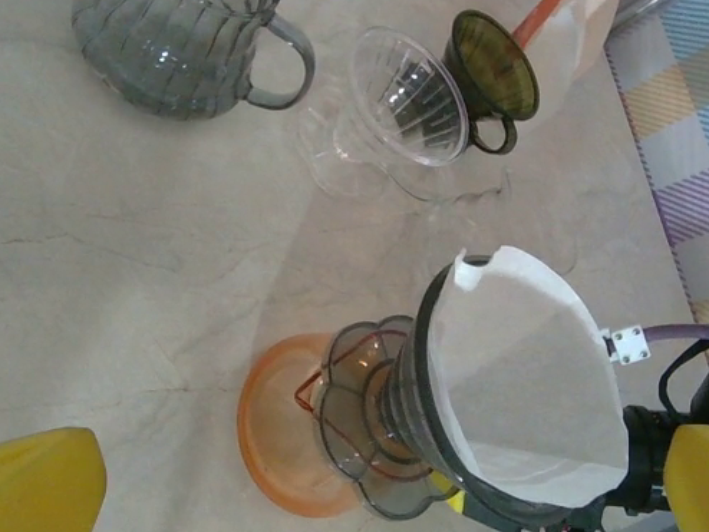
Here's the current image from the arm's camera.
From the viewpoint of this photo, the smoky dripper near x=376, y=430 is 256 mm away.
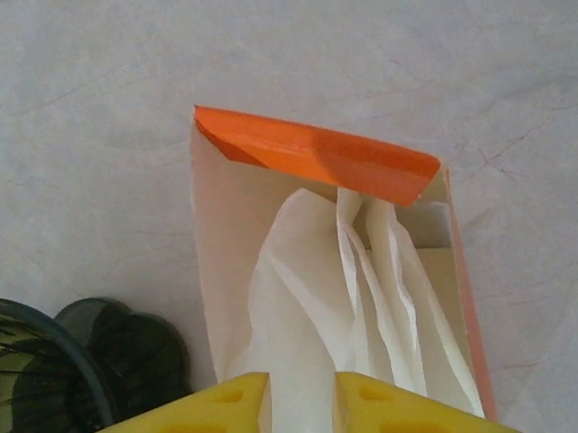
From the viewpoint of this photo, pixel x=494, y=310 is 198 mm away.
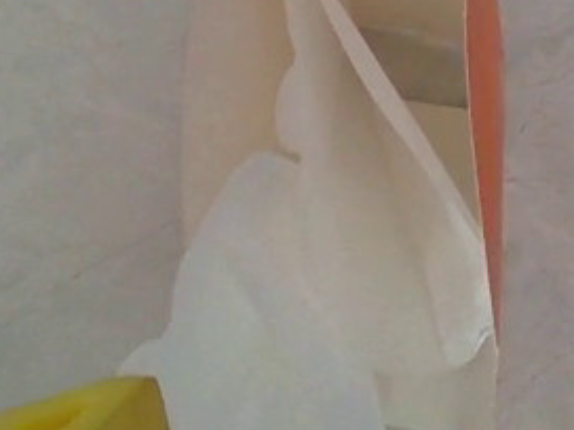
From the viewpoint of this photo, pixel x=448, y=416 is 258 mm away.
